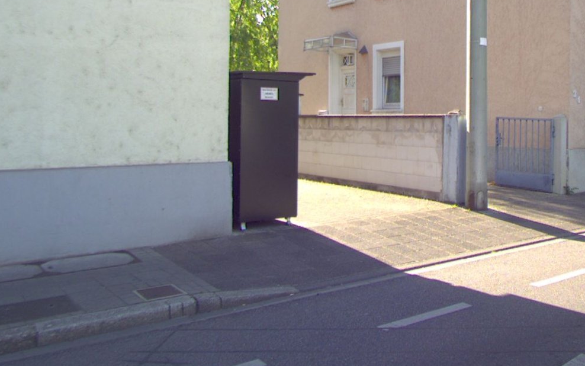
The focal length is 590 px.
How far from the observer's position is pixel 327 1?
18291 millimetres

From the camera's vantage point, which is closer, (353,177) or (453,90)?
(353,177)

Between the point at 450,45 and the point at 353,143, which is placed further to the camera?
the point at 450,45

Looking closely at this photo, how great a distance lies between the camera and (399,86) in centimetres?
1614

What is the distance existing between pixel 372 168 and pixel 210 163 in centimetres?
501

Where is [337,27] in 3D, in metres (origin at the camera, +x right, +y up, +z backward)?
(1.41, 4.63, -17.93)

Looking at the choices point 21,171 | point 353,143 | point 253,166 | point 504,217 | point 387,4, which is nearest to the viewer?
point 21,171

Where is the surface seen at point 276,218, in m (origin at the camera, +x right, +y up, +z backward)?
(-0.20, -0.47, -8.35)

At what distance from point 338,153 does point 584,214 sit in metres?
5.16

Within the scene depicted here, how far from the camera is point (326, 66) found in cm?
1858

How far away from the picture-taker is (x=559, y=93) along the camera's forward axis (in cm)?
1158

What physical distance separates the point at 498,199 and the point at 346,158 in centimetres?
339

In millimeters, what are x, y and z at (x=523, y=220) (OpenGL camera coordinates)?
(3480, -558, -8585)

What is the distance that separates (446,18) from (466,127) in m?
5.45

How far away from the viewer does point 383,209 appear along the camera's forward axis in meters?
8.91

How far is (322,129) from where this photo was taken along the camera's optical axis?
12.9 m

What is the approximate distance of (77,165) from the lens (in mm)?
6495

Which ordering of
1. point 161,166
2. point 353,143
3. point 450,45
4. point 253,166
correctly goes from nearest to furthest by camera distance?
point 161,166, point 253,166, point 353,143, point 450,45

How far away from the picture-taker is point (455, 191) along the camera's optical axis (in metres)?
9.68

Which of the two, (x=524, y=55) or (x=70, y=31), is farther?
(x=524, y=55)

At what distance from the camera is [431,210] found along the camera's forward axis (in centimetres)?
888

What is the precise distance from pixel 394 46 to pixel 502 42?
3804 mm

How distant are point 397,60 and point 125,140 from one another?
10740mm
